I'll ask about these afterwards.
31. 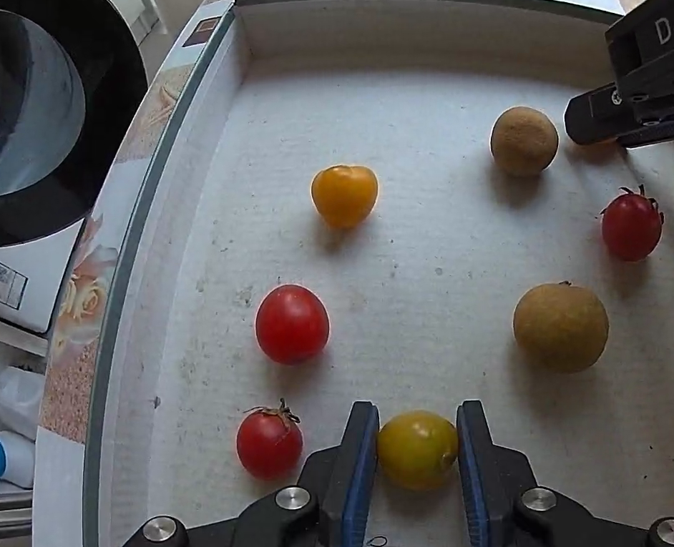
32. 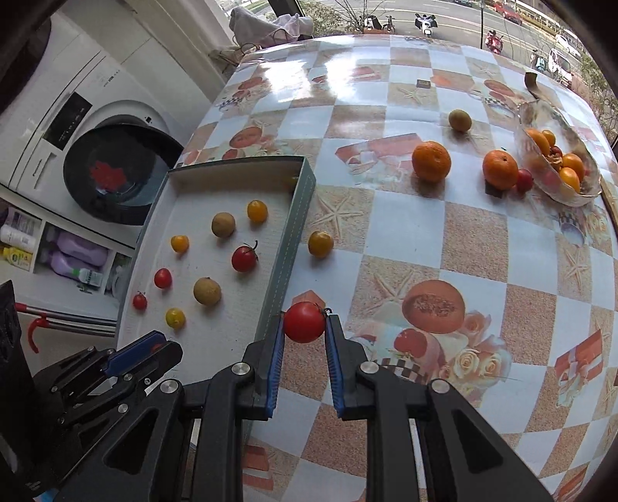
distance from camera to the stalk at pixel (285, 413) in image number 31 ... 12 cm
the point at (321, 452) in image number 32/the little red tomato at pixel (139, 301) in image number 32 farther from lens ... The little red tomato at pixel (139, 301) in image number 32
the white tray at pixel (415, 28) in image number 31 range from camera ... 17 cm
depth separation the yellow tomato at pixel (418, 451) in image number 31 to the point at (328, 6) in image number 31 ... 7 cm
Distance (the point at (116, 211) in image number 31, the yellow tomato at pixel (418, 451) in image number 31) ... 16 cm
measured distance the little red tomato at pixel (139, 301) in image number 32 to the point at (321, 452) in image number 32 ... 27 cm
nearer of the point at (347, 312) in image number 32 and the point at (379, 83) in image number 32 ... The point at (347, 312) in image number 32
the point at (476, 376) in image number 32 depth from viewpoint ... 13 cm
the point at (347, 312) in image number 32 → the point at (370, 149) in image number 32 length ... 16 cm
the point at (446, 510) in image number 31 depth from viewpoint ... 11 cm
